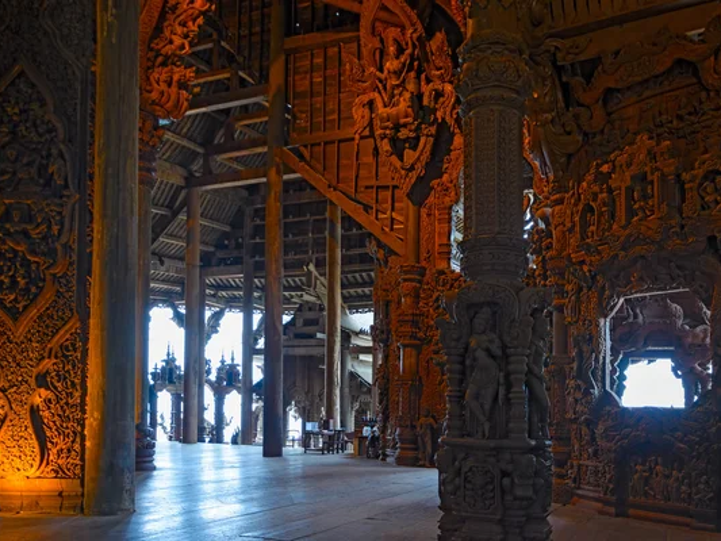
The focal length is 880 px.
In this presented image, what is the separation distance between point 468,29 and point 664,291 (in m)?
4.04

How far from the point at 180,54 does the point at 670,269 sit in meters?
7.27

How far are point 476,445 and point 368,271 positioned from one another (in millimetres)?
22189

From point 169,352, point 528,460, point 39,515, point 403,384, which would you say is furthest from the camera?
point 169,352

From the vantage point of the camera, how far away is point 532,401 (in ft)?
20.6

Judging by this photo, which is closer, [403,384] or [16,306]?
[16,306]

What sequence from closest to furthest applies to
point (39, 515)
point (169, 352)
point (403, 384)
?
point (39, 515) < point (403, 384) < point (169, 352)

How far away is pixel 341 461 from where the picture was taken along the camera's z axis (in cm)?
1654

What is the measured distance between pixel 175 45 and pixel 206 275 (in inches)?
690

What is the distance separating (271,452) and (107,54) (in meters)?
10.6

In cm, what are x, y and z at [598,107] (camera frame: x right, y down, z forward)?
(258, -177, 958)

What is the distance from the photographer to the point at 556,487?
9.90m

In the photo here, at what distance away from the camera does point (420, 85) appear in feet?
51.2

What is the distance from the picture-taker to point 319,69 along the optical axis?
685 inches

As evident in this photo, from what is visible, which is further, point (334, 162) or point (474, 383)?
point (334, 162)

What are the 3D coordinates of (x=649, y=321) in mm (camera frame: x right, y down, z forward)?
(3549, 622, 10859)

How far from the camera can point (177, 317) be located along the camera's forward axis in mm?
31691

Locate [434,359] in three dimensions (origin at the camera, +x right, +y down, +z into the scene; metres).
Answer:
(1.24, 1.47, 14.67)

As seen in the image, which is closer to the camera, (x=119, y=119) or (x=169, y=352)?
(x=119, y=119)

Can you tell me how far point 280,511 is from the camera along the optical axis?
8510mm

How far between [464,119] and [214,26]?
1521 cm

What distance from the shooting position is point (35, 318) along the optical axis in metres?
8.12

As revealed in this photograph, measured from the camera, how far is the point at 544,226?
11415 mm
